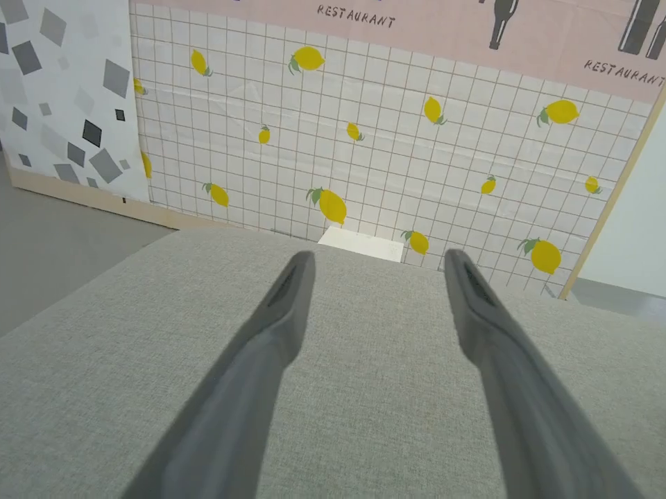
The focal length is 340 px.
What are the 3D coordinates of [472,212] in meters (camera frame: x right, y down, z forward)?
(0.369, -0.100, 0.868)

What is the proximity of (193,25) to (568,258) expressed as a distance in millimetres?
1132

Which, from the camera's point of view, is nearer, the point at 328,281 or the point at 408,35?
the point at 328,281

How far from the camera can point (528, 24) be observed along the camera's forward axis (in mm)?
656

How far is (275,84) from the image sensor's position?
854 millimetres

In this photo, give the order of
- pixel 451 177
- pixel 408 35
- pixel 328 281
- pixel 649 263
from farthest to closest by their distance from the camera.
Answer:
pixel 649 263 > pixel 451 177 > pixel 408 35 > pixel 328 281

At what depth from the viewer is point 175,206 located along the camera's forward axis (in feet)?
3.66

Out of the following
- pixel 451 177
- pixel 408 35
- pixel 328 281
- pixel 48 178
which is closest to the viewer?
pixel 328 281

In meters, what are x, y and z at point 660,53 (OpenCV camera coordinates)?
(0.683, -0.413, 0.609)

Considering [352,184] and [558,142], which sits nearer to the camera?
[558,142]

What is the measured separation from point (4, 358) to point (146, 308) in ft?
0.32

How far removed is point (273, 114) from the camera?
89.1 cm

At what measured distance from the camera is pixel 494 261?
913mm

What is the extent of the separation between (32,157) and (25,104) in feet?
0.57

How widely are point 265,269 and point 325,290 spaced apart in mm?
75

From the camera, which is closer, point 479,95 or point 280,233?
point 479,95

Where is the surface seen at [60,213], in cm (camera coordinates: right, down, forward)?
(-89.9, -12.0, 118.2)

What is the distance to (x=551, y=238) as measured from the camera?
0.84m

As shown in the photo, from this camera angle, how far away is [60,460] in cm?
20.2

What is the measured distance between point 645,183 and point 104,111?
158.5 centimetres

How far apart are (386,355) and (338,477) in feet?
0.35

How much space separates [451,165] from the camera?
32.67 inches

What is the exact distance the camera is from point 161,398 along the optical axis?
240 mm
